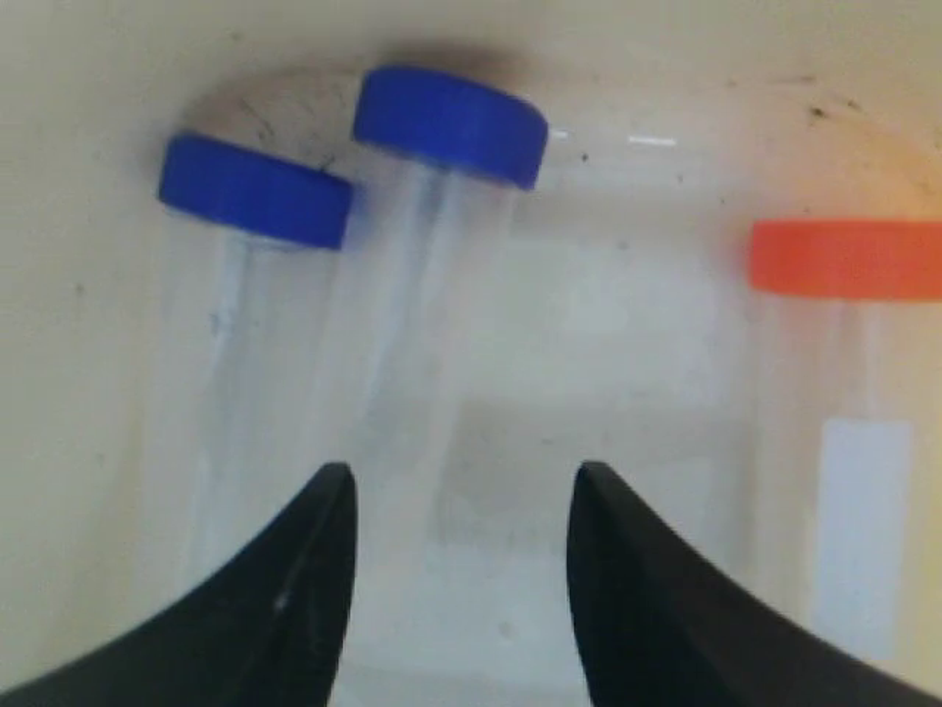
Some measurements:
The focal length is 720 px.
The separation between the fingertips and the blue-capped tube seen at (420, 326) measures 4.5 cm.
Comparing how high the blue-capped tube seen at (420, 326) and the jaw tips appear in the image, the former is higher.
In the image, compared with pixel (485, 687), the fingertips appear higher.
